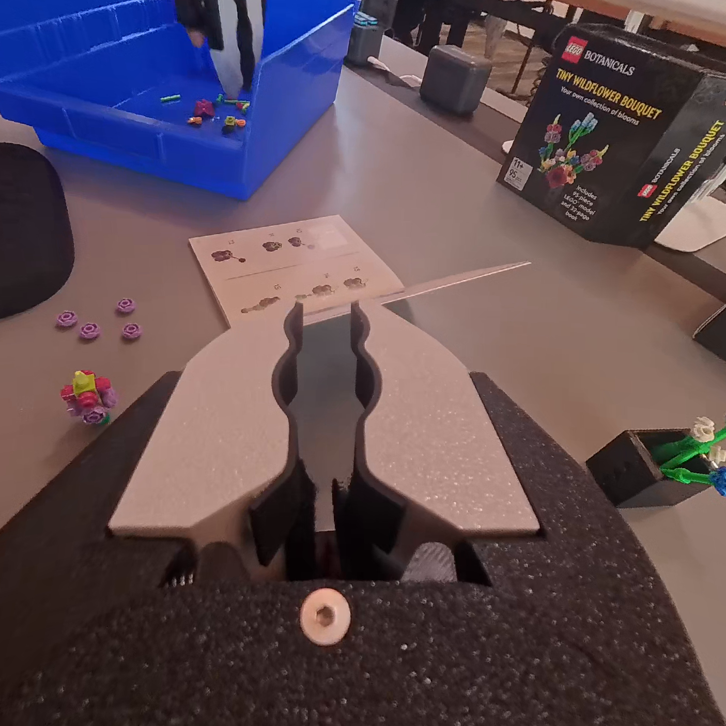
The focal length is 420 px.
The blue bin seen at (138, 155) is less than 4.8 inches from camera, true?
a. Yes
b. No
b

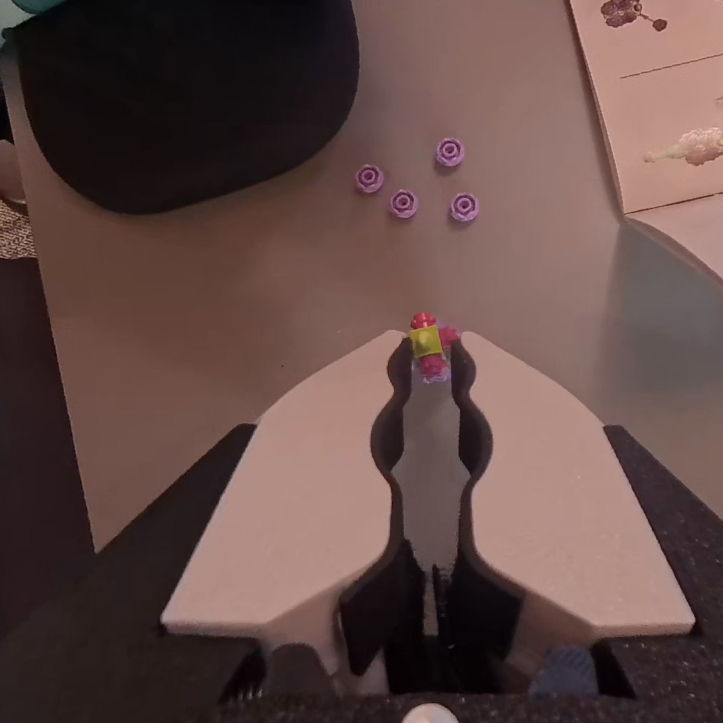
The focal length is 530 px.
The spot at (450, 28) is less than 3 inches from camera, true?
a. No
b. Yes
a

